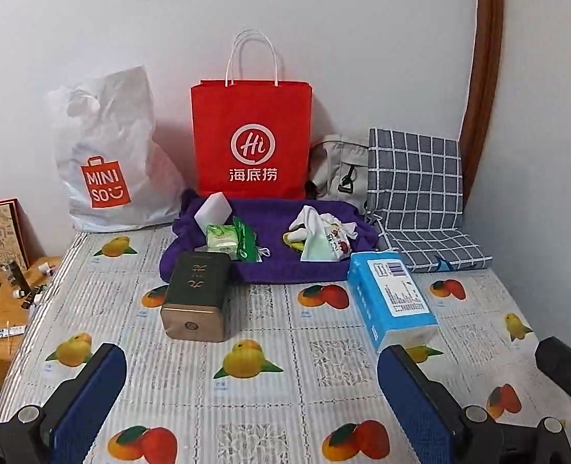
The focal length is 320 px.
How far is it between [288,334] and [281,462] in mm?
185

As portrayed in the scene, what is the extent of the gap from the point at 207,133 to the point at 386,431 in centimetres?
56.9

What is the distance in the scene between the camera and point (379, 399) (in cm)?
34.9

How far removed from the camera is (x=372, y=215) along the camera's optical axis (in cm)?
63.0

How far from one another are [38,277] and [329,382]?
0.805 meters

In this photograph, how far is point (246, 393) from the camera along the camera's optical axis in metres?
0.343

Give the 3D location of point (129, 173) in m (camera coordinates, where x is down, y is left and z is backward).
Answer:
(-0.107, 0.267, -0.498)

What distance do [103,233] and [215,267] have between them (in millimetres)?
316

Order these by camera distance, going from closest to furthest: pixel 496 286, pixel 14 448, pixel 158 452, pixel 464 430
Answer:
pixel 14 448
pixel 464 430
pixel 158 452
pixel 496 286

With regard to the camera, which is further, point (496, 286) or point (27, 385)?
point (496, 286)

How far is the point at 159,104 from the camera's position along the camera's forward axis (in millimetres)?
626

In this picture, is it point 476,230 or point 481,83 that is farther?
point 476,230

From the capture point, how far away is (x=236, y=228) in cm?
57.0

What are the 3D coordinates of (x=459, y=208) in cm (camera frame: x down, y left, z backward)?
(-6.3, -41.7, -67.7)

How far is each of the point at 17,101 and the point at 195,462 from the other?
0.847 meters

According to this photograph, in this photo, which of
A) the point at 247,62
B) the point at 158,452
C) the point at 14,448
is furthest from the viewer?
the point at 247,62

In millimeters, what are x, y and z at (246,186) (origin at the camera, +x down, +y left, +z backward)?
(-94, 80, -647)

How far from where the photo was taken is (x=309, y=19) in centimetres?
58.0

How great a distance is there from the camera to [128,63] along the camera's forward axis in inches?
21.92

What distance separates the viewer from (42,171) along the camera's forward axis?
635mm

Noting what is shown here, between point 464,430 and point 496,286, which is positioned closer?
point 464,430

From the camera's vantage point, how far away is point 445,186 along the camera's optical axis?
2.177 ft

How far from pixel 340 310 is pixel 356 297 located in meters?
0.034
